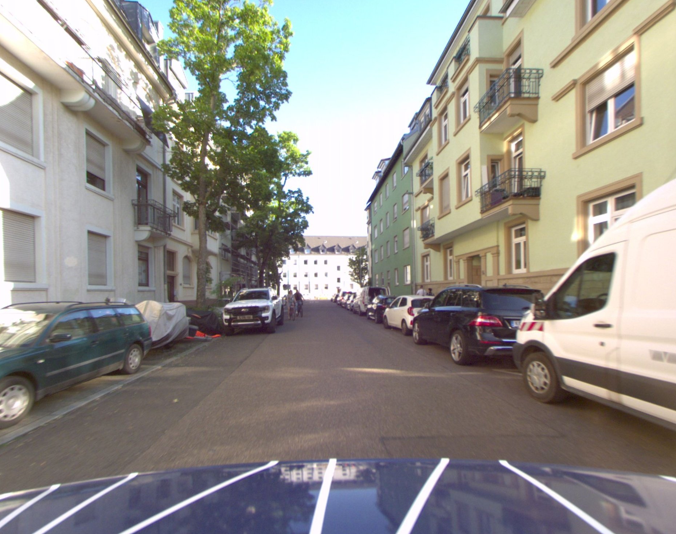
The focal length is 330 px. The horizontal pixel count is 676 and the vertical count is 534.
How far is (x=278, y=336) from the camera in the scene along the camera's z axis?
12556mm

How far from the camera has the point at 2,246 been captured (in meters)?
8.16

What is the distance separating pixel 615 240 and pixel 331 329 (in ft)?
38.8

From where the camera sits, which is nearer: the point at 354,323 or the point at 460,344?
the point at 460,344

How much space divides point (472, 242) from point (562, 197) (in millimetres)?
5657

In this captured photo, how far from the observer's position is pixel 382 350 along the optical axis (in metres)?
9.54

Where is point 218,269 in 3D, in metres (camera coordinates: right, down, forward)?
(-9.26, 0.27, 25.57)

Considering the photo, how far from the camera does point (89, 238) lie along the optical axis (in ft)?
37.4

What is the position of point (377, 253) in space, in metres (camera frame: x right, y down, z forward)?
(4.74, -1.55, 40.69)

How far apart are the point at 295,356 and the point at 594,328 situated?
660 centimetres

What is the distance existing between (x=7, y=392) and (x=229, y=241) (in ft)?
85.3

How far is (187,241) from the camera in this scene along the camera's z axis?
1962 centimetres

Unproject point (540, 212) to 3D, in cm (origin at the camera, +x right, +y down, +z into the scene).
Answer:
(664, -174, 1116)

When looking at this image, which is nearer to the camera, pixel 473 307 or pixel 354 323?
pixel 473 307

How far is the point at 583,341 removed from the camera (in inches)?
150

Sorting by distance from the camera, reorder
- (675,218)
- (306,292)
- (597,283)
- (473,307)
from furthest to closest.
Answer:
(306,292) > (473,307) > (597,283) > (675,218)

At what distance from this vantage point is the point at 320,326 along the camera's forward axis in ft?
52.8

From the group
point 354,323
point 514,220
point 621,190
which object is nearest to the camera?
point 621,190

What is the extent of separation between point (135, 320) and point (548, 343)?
808 cm

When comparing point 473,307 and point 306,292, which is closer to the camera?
point 473,307

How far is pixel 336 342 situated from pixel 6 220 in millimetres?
9487

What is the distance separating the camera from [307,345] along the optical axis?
10410 mm

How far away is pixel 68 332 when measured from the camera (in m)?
5.36
